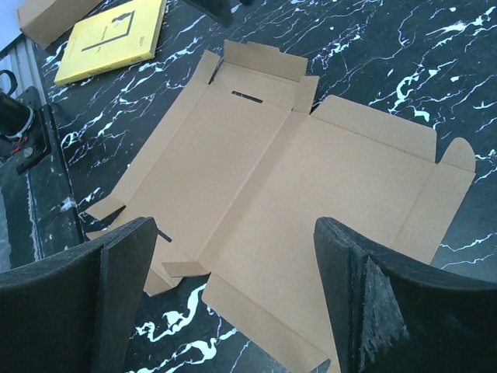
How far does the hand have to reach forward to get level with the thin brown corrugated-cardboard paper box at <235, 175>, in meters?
0.150

